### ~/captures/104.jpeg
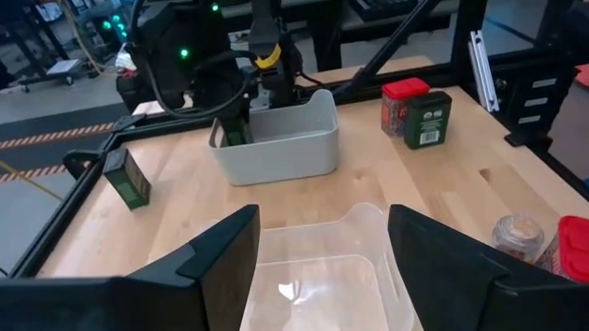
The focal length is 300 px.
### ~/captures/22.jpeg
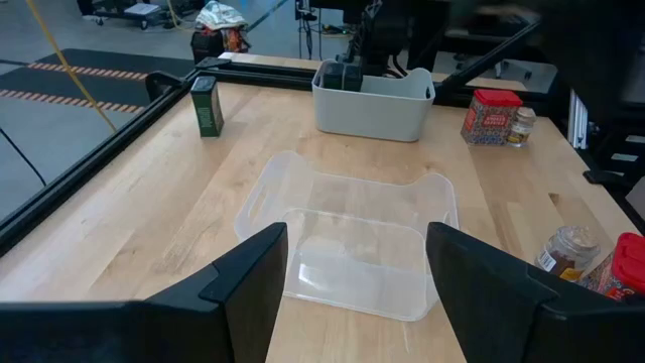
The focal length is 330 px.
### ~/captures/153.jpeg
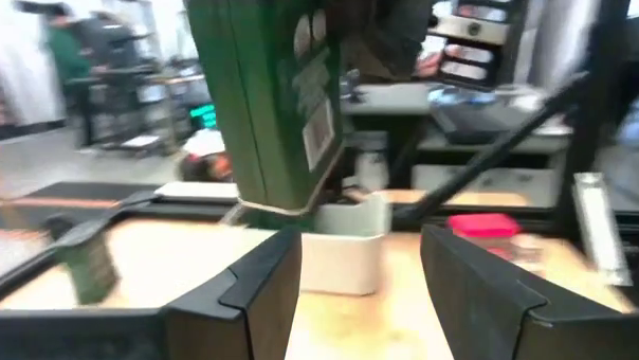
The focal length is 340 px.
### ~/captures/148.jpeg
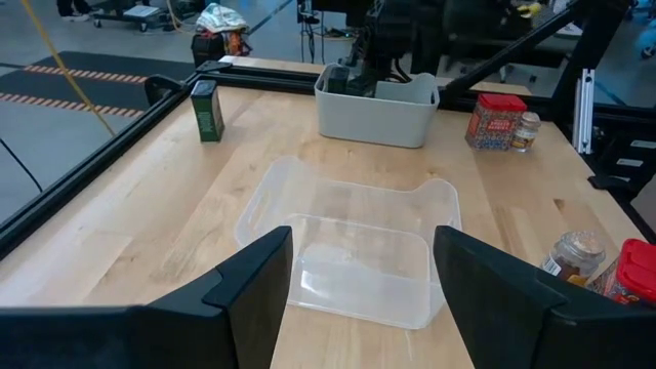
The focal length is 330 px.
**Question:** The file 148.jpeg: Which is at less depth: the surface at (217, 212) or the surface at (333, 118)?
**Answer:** surface at (217, 212)

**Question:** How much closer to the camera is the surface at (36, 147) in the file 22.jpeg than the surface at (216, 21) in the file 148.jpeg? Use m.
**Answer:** 0.65

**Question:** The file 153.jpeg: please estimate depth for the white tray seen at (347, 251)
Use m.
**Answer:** 0.37

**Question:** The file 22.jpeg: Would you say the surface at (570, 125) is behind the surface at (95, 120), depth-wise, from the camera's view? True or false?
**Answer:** False.

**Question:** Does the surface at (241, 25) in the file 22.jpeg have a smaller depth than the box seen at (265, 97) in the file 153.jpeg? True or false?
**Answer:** False.

